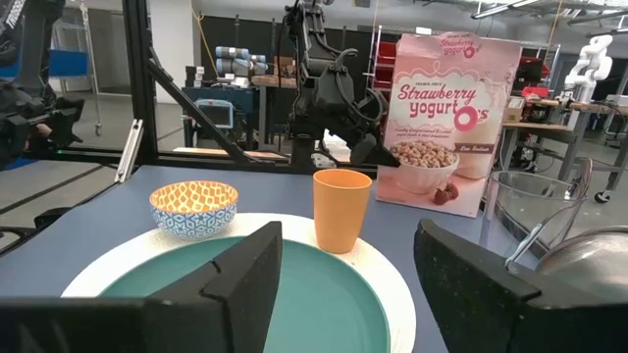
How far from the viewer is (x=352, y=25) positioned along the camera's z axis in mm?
5021

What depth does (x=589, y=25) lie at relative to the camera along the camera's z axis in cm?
455.5

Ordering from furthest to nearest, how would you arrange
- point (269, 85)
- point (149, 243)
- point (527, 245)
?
point (269, 85) → point (149, 243) → point (527, 245)

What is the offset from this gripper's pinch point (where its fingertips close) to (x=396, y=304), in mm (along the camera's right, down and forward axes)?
(76, 117, 237)

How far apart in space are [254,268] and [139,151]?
2.489ft

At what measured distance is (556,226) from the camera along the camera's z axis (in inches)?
13.03

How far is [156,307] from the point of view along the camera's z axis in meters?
0.038

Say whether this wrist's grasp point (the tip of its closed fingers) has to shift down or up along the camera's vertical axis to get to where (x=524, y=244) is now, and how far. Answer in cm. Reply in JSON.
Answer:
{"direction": "down", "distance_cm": 5.0}

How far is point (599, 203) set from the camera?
9.820 ft

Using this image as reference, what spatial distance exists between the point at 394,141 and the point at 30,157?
2.605 feet

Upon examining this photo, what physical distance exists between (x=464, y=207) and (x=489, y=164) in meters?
0.092

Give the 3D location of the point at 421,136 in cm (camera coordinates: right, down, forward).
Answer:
(19.4, -8.0, 59.5)

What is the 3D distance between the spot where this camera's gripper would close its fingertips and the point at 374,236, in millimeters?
404

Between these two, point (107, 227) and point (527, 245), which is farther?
point (107, 227)

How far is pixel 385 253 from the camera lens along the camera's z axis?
454 millimetres

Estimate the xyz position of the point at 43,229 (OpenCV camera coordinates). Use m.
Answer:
(-0.378, 0.070, 0.436)

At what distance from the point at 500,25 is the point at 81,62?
600.8 cm

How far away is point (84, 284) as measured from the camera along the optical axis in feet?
1.091

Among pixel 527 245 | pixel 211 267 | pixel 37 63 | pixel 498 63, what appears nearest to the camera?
pixel 211 267

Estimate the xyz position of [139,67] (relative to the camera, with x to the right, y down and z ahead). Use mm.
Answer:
(-377, -239, 675)

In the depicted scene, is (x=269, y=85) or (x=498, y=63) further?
(x=269, y=85)

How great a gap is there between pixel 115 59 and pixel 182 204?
5117 mm

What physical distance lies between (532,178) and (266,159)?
0.576 meters

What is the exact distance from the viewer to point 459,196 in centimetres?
60.9

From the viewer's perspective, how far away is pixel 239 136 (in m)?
3.174

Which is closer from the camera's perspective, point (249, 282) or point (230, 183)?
point (249, 282)

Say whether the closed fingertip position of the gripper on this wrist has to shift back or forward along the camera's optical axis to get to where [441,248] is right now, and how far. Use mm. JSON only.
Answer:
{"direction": "back", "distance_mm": 24}
